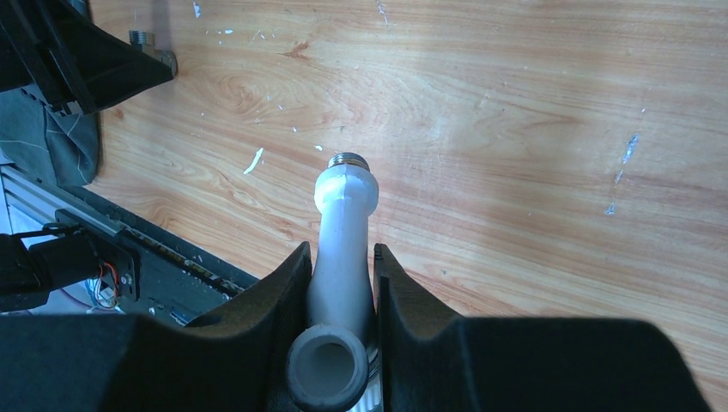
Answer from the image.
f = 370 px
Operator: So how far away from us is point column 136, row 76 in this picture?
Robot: 12.0 inches
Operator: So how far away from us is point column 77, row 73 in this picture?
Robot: 10.2 inches
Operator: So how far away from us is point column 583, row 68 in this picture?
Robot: 7.2 inches
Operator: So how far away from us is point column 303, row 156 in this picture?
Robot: 11.3 inches
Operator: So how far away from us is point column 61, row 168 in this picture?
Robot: 17.2 inches
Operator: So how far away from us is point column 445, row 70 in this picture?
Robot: 8.6 inches
